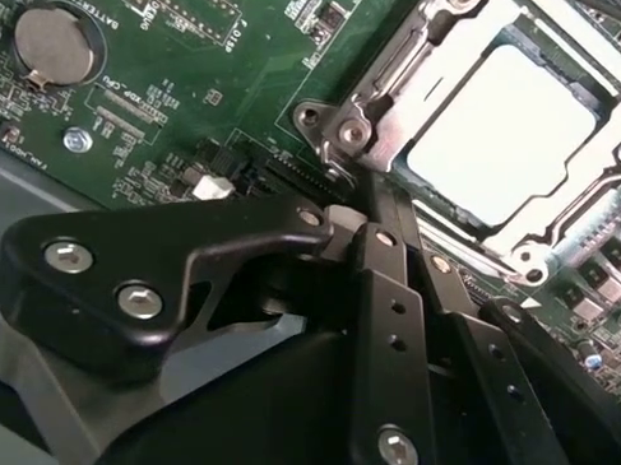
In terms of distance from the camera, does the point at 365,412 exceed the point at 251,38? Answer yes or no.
no
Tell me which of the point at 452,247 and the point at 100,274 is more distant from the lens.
point at 452,247
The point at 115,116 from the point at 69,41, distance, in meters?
0.024
